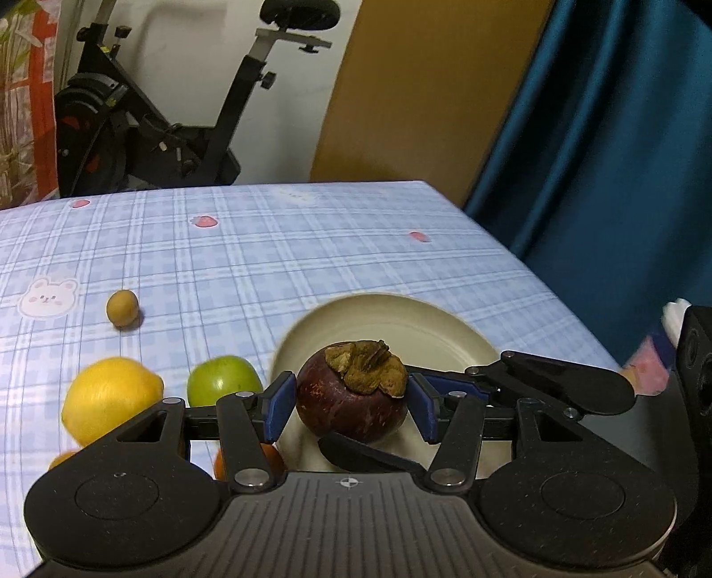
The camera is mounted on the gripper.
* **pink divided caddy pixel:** No pink divided caddy in view
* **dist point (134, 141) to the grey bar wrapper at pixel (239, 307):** No grey bar wrapper in this image
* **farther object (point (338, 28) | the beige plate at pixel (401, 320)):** Point (338, 28)
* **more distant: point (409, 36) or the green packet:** Not in view
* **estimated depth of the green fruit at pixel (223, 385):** 6.1 inches
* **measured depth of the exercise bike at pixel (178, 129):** 26.2 inches
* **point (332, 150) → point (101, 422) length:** 21.6 inches
